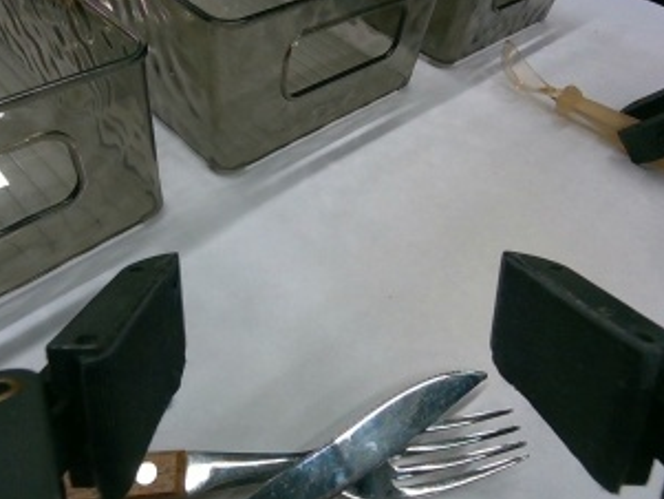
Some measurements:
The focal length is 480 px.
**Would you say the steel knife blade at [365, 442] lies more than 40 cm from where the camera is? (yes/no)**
no

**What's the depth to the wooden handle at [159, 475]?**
I'd say 13.5 cm.

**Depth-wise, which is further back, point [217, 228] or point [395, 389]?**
Point [217, 228].

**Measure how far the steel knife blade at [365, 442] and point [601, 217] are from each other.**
The distance is about 18.1 cm.

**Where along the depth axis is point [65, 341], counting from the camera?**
It's roughly 6.6 cm from the lens.

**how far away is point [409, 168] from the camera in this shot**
Roughly 25.6 cm from the viewpoint.

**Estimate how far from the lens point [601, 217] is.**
It's about 25.7 cm away.

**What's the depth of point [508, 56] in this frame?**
That's 35.4 cm.

